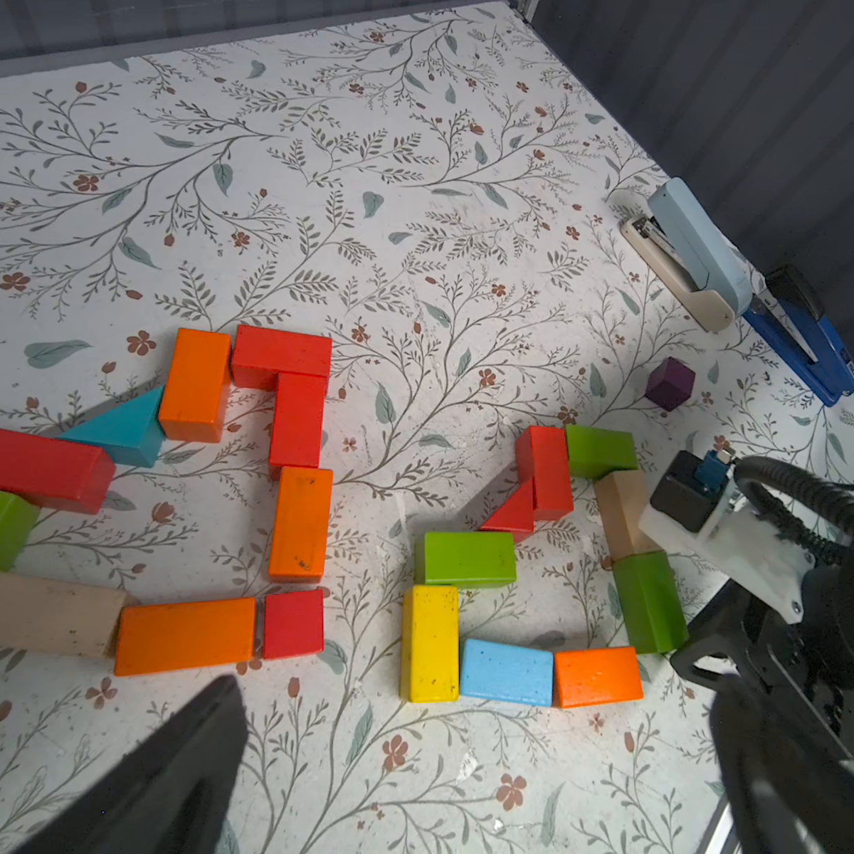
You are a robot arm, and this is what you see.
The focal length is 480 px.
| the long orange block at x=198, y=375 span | 65 millimeters |
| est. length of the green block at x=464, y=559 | 63 millimeters |
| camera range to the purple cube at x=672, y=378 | 423 millimeters |
